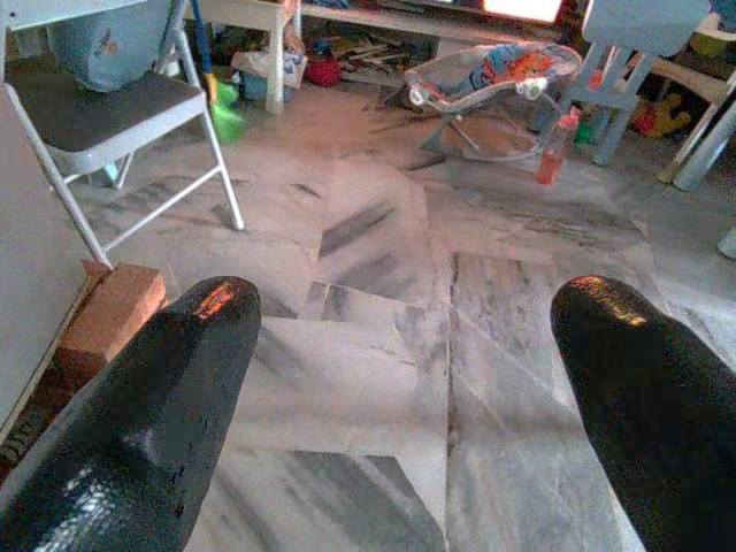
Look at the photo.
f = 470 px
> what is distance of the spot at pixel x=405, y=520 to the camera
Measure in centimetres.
79.8
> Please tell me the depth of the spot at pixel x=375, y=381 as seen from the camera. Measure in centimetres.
98.5
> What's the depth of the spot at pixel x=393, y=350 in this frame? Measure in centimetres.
105.4
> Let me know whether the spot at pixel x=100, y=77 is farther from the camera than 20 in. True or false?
true
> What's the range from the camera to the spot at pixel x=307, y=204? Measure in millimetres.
1415
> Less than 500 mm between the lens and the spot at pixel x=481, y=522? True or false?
false
